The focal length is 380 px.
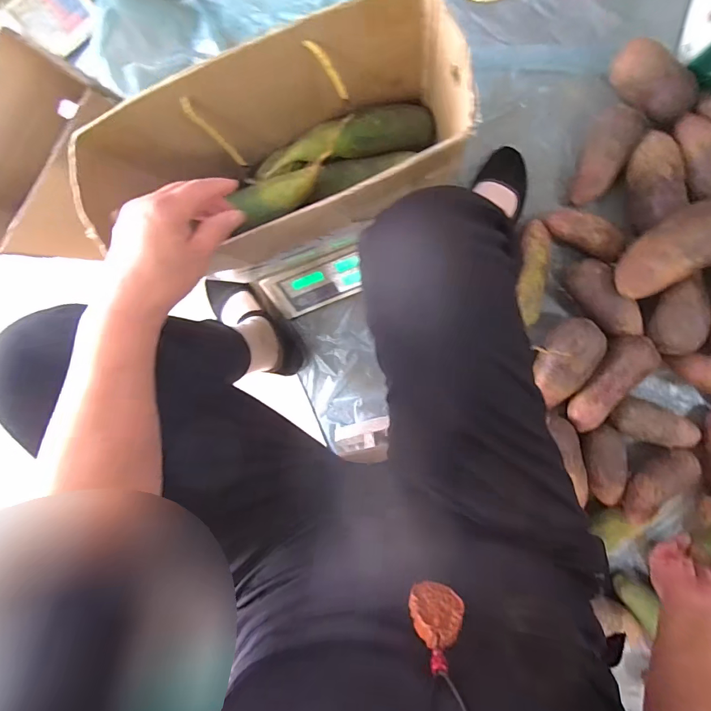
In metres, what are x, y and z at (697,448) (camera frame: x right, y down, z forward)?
(0.557, 0.147, 0.612)

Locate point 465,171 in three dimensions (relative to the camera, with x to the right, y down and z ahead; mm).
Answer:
(189, -317, 626)

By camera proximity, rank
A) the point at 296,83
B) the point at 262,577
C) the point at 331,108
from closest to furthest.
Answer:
the point at 262,577 → the point at 296,83 → the point at 331,108

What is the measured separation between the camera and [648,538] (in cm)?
66.6

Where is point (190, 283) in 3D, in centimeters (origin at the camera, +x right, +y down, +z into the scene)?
(-12.8, -5.8, 30.4)

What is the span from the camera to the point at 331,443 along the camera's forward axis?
743 millimetres

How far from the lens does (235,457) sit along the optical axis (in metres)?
0.461

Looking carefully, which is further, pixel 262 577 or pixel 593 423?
pixel 593 423

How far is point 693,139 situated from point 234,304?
778 mm

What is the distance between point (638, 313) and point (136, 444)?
2.213 ft

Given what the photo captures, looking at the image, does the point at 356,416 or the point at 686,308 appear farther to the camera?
the point at 356,416

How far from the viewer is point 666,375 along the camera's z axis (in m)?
0.627

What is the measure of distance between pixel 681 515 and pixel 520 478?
542 millimetres

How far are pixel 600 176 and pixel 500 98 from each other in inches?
8.49

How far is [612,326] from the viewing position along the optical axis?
0.586m

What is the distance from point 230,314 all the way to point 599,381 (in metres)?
0.627

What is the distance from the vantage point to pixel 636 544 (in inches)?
26.69

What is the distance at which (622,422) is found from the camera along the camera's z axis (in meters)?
0.603

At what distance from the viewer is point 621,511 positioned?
611 millimetres

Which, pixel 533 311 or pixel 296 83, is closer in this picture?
pixel 296 83

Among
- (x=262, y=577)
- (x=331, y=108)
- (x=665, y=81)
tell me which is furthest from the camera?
(x=665, y=81)

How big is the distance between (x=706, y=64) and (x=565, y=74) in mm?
184

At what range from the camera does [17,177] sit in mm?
588
